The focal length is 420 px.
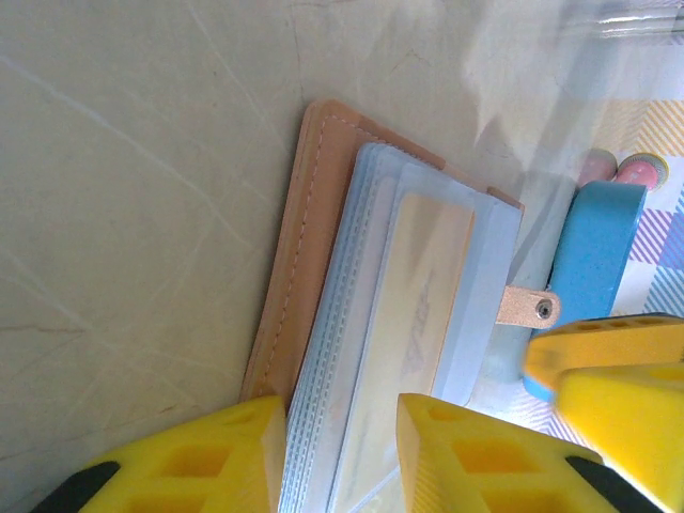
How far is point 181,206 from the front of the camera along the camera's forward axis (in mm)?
66

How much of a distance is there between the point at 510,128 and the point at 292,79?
129 mm

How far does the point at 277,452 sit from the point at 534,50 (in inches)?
7.24

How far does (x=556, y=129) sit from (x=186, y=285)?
9.39 inches

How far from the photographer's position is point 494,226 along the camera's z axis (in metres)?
0.169

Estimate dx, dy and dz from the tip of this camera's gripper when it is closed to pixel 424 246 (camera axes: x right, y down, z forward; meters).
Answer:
(0.024, -0.038, 0.025)

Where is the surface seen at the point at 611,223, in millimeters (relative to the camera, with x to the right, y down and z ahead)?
(201, -25, 303)

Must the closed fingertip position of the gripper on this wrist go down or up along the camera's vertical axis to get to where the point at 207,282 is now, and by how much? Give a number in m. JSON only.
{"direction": "up", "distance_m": 0.031}

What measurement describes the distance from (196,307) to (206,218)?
0.016 meters

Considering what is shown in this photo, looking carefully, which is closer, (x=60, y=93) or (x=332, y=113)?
(x=60, y=93)

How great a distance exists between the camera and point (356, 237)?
9.1 centimetres

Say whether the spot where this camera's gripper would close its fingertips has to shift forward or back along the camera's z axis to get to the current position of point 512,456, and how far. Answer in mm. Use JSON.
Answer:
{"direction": "back", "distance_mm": 25}

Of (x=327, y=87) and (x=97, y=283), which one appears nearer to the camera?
(x=97, y=283)

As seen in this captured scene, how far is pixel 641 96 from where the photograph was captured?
1.767 ft

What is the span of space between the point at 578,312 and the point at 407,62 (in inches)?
11.09

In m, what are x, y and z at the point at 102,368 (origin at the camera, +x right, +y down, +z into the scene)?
(-0.035, 0.016, 0.062)

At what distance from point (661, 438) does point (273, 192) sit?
0.390ft

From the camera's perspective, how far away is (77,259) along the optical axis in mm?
55

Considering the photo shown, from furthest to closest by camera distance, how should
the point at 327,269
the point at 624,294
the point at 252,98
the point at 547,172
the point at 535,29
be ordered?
the point at 624,294 > the point at 547,172 > the point at 535,29 > the point at 327,269 > the point at 252,98

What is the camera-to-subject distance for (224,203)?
72 millimetres

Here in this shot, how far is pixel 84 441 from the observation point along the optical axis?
0.206 ft

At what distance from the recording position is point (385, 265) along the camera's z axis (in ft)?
0.335

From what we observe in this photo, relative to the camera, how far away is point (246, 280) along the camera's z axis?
0.264 ft

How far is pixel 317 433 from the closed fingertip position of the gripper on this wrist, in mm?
8

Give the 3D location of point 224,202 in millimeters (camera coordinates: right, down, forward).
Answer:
(-19, -9, 72)

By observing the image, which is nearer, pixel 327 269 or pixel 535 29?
pixel 327 269

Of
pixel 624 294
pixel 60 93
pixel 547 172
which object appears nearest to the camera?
pixel 60 93
